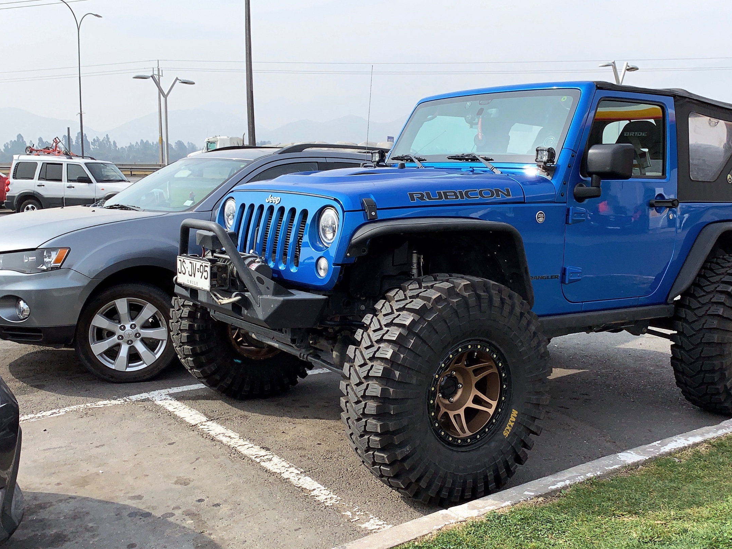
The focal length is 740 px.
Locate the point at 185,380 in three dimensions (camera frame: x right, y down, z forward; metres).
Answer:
(-1.40, 0.83, 5.78)

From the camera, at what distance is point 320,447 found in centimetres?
447

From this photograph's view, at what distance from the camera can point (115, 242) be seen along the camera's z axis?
5.58m

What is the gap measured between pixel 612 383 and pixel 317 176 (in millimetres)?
3313

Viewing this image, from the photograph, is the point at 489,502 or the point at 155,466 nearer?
the point at 489,502

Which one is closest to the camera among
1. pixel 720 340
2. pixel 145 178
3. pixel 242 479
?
pixel 242 479

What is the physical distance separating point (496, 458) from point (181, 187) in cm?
392

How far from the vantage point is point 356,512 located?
358 centimetres

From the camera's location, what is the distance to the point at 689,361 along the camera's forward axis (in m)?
4.91

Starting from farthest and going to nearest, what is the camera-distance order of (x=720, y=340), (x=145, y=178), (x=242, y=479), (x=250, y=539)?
(x=145, y=178), (x=720, y=340), (x=242, y=479), (x=250, y=539)

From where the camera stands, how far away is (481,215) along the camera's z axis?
3.90m

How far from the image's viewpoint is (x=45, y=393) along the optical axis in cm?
543

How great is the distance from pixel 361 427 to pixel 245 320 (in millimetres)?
964

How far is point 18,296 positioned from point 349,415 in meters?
3.03

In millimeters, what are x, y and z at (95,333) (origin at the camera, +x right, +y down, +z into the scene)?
(-2024, 442, 5579)

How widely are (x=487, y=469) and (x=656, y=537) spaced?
84 cm

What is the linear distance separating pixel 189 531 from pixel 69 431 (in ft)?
5.45

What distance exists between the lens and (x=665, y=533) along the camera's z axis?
312 cm

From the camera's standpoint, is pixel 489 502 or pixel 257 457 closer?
pixel 489 502

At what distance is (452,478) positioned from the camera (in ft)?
11.6

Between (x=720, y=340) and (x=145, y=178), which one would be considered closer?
(x=720, y=340)

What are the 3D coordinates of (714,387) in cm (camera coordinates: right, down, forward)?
(231, 75, 487)

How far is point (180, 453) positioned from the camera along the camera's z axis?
14.2ft
